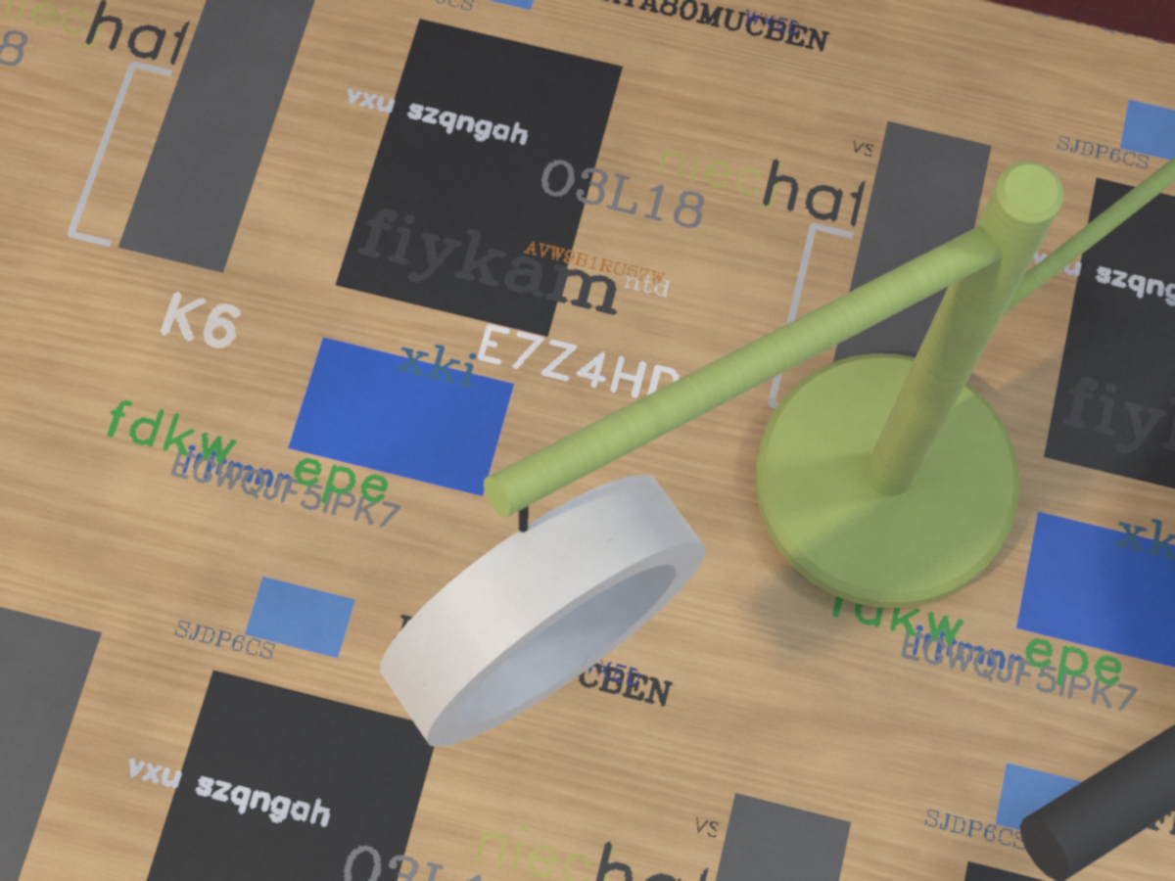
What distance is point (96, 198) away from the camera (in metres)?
0.872

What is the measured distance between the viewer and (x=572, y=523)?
58.3cm

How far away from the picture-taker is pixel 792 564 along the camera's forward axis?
2.703 feet

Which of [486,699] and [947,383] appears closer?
[486,699]

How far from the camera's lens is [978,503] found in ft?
2.704

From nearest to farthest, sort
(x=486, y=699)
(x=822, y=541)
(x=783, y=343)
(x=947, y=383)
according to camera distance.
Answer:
1. (x=783, y=343)
2. (x=486, y=699)
3. (x=947, y=383)
4. (x=822, y=541)

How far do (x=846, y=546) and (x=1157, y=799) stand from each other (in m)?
0.185

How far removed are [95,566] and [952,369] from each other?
334mm

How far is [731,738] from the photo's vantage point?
2.641 feet

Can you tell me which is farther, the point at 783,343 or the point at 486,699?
the point at 486,699

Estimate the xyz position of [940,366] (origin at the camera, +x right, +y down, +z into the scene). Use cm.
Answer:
(11.4, -2.4, 70.3)

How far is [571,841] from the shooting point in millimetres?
790

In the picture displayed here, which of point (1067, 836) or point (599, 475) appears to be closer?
point (1067, 836)

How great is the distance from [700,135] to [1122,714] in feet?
0.937

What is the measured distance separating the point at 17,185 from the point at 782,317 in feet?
1.025

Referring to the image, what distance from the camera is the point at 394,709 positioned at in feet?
2.641

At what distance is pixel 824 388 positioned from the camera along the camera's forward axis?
0.838 metres

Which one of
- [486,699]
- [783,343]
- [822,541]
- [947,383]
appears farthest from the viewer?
[822,541]

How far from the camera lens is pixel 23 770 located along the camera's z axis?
31.22 inches

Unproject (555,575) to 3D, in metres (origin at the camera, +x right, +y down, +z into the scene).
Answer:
(-0.008, 0.036, 0.576)

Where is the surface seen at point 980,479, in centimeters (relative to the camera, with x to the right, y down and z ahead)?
(15.0, 1.5, 82.8)

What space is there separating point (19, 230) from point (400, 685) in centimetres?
35.2

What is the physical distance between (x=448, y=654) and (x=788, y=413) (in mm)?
286
